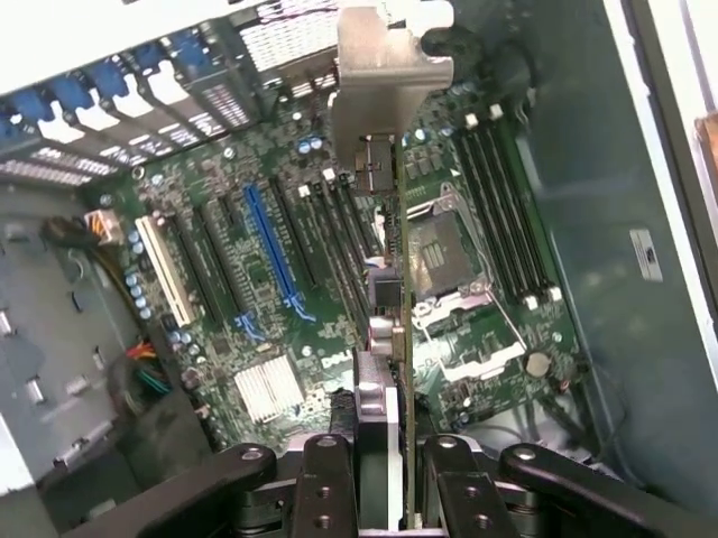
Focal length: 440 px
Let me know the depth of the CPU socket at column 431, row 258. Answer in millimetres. 349
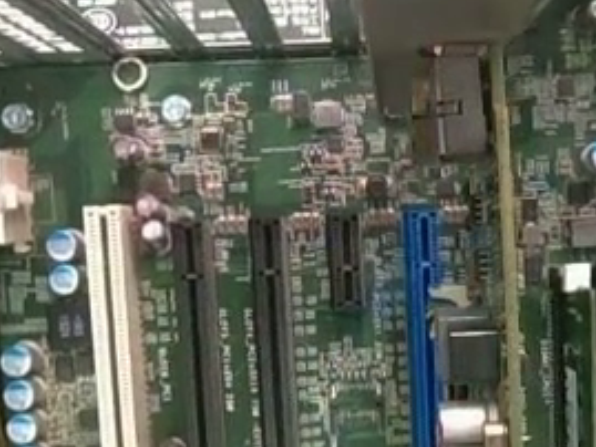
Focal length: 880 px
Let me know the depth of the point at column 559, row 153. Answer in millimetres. 235
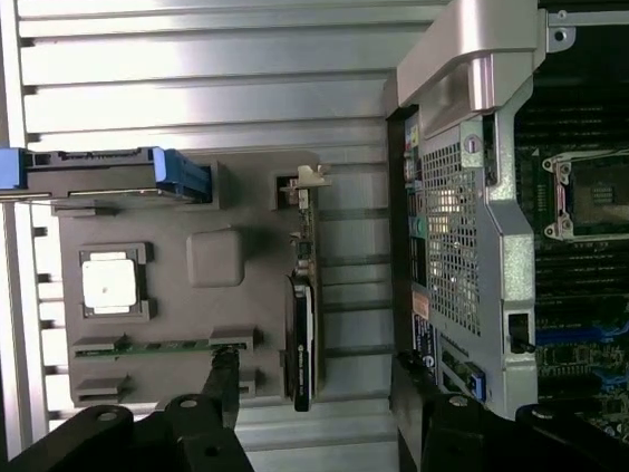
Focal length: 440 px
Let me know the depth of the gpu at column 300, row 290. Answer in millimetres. 300
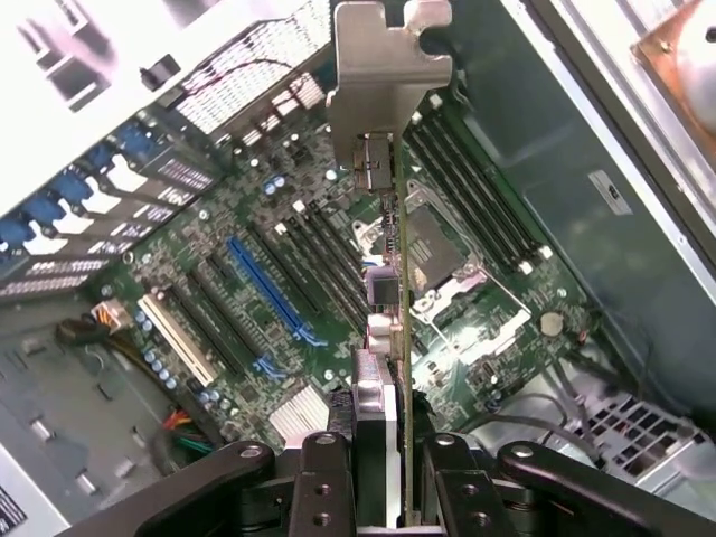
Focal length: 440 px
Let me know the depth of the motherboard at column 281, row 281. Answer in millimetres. 356
